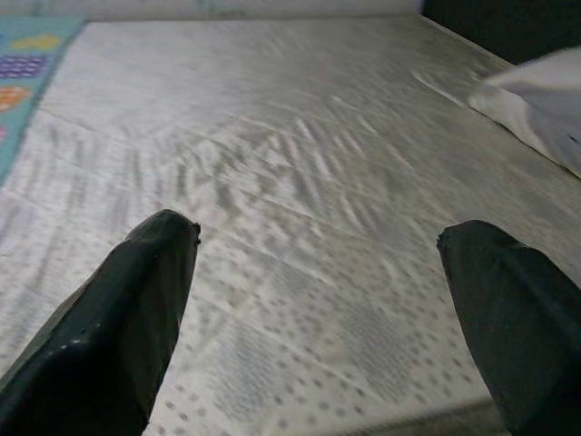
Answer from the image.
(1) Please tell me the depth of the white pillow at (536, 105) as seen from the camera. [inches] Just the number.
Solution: 28.6
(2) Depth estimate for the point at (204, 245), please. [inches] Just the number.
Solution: 19.8
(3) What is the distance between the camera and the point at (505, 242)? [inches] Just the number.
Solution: 3.2
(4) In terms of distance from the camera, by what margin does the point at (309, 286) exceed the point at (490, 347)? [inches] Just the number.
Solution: 14.9
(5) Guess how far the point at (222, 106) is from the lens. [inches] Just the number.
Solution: 31.8
